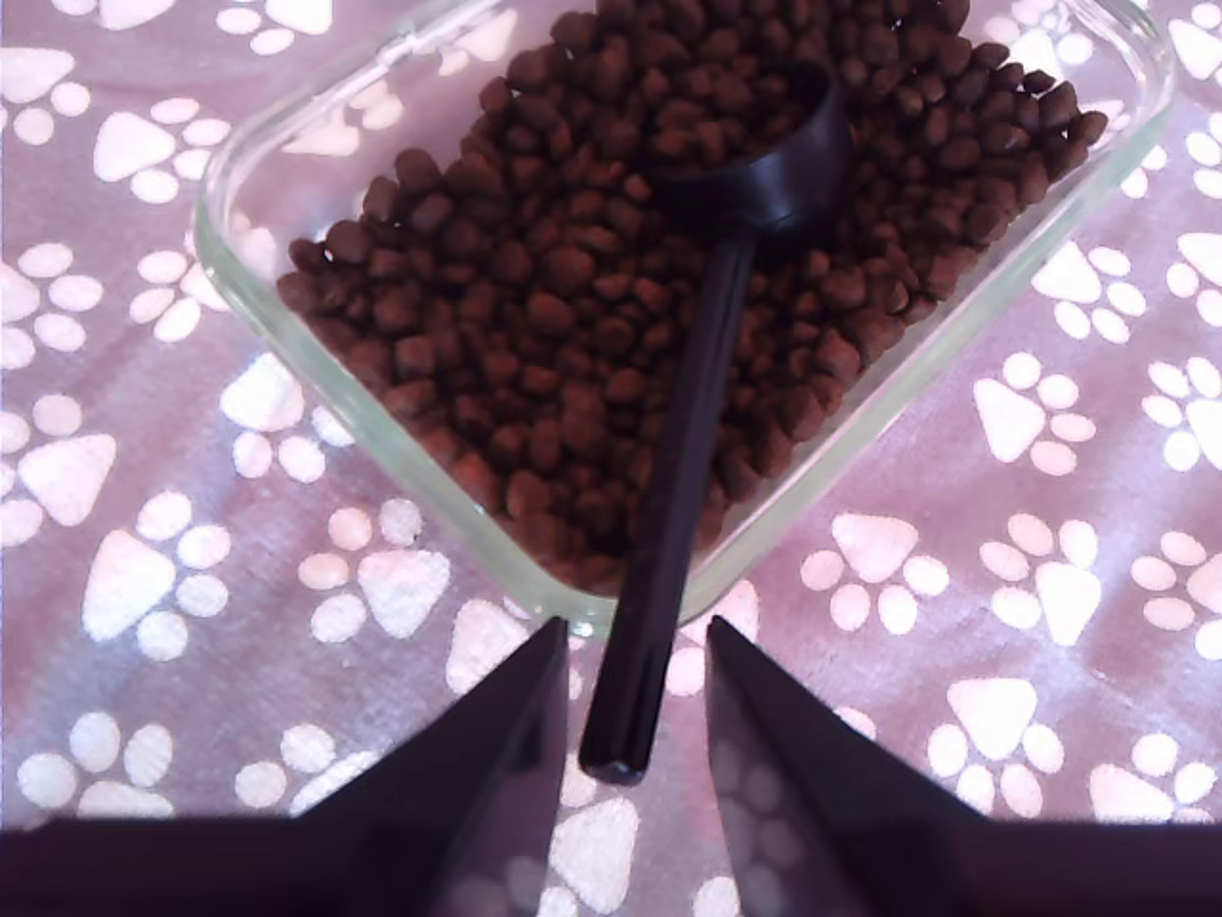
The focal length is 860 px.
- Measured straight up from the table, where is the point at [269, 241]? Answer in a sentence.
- It's 4.7 cm up.
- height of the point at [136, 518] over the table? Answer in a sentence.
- Its height is 0.0 cm.
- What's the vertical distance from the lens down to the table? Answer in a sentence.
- It's 19.5 cm up.
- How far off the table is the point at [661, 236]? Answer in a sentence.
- It's 3.6 cm up.
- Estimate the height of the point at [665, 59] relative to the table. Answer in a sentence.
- It's 4.5 cm up.
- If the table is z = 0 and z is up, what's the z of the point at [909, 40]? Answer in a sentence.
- Its height is 4.0 cm.
